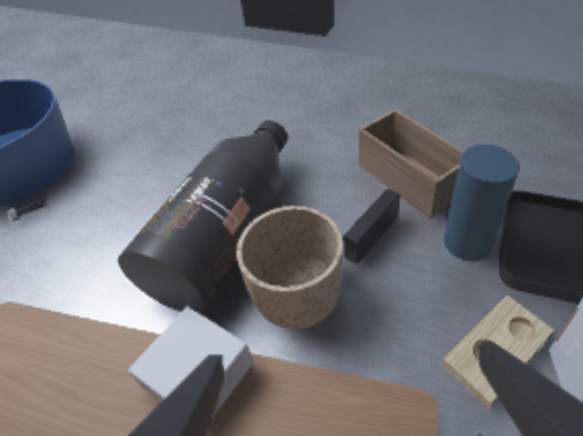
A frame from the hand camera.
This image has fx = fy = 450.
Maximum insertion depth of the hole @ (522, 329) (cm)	0.6
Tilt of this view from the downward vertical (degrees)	42
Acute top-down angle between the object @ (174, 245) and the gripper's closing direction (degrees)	66
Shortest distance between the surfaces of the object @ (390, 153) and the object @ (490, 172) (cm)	1.7
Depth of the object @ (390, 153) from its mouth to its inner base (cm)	4.1
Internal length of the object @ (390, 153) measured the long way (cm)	8.7
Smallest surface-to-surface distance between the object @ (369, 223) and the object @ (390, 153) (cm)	1.8
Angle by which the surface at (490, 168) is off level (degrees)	0
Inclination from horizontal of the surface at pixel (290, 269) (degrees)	1
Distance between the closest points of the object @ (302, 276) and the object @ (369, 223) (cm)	1.1
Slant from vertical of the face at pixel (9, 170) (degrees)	7
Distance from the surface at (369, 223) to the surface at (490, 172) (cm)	9.8
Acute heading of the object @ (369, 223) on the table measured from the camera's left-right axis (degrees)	49
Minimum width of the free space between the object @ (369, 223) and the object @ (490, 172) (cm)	4.1
